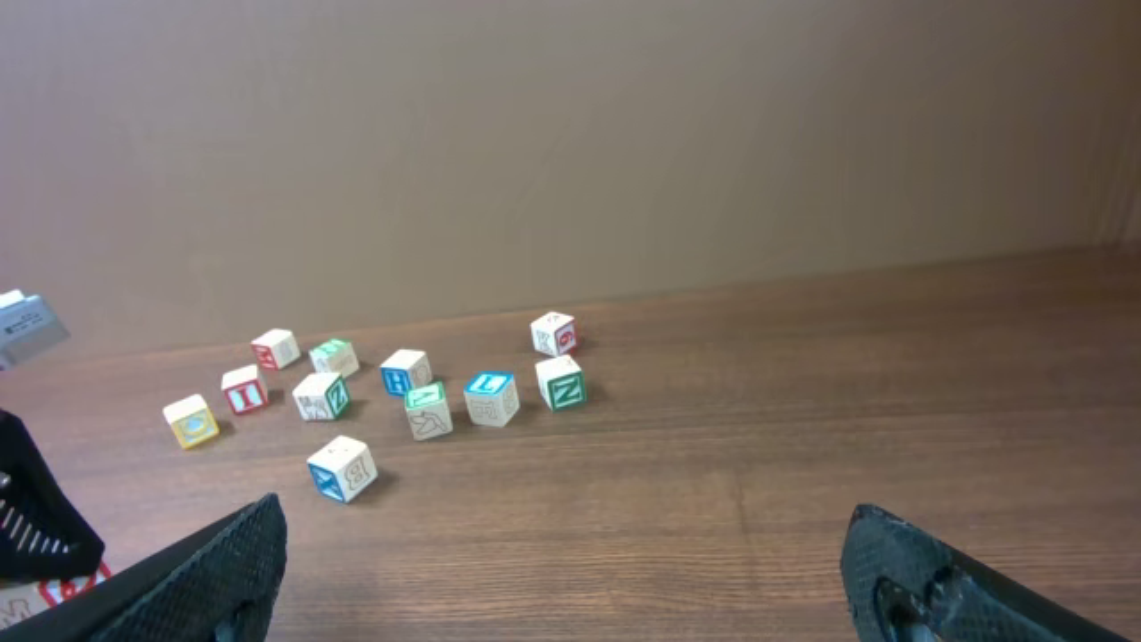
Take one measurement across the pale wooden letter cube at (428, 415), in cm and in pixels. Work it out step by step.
Physical size ≈ 3.9 cm
Edge pixels: (421, 388), (434, 436)
Apparent size = sqrt((434 - 421)^2 + (436 - 388)^2) = 50 px
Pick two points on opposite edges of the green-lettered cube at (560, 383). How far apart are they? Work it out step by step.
Physical size ≈ 3.9 cm
Edge pixels: (555, 359), (567, 408)
Apparent size = sqrt((567 - 555)^2 + (408 - 359)^2) = 50 px
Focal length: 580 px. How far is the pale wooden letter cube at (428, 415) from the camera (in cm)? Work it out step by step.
Distance = focal length * physical size / apparent size = 580 * 3.9 / 50 = 45.2 cm
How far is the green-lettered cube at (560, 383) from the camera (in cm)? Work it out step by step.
Distance = focal length * physical size / apparent size = 580 * 3.9 / 50 = 45.2 cm
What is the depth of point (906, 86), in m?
0.530
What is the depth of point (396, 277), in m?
0.639
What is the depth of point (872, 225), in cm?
58.9
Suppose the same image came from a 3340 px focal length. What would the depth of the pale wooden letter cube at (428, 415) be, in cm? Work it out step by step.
Distance = focal length * physical size / apparent size = 3340 * 3.9 / 50 = 260.5 cm
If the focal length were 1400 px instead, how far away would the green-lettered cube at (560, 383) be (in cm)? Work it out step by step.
Distance = focal length * physical size / apparent size = 1400 * 3.9 / 50 = 109.2 cm
